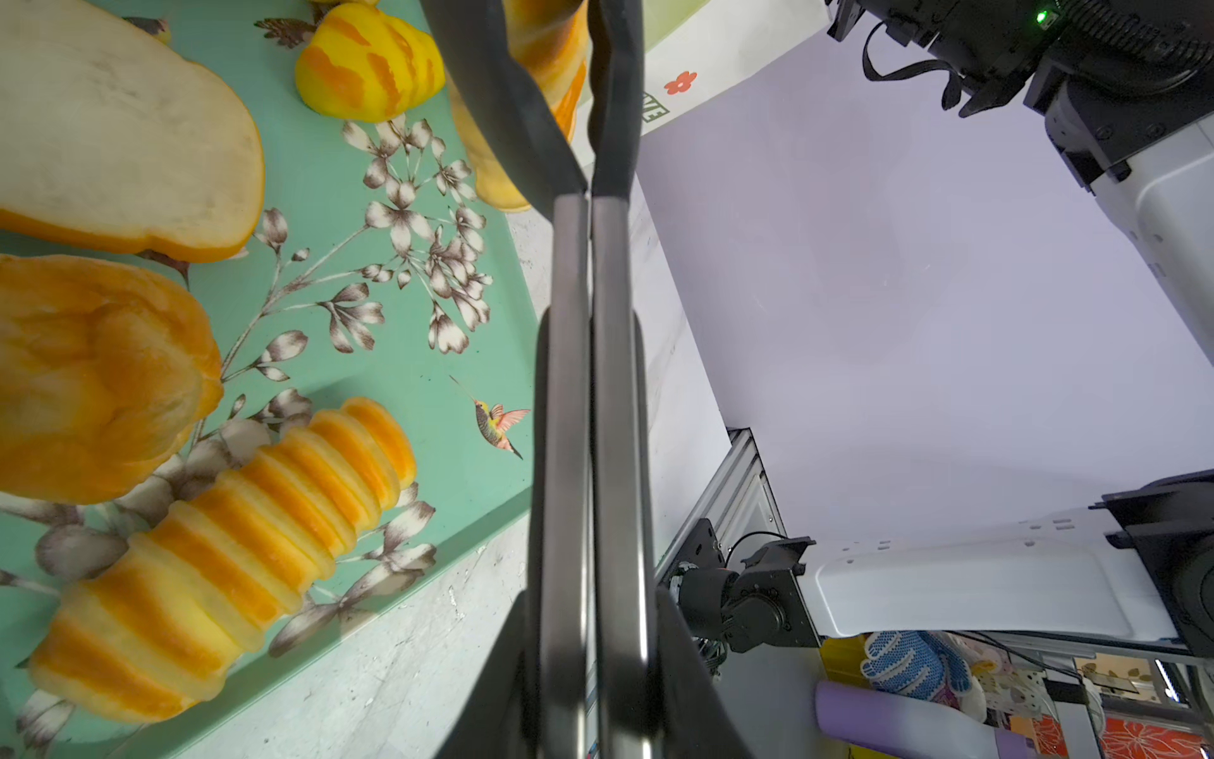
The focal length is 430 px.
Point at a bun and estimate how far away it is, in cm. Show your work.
Location: (98, 375)
Opposite edges: (111, 262), (111, 499)
Size in the image = 499 - 262 = 237 px
Actual size: about 8.5 cm
Distance = focal length * actual size / size in the image = 430 * 8.5 / 237 = 15.4 cm
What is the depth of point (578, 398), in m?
0.074
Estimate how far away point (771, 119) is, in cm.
54.9
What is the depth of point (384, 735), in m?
0.241
